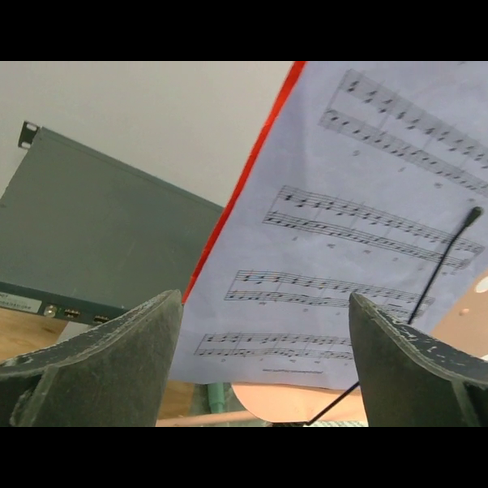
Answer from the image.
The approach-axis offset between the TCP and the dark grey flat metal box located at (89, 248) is 18.0 centimetres.
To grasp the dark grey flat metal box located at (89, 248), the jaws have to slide left.
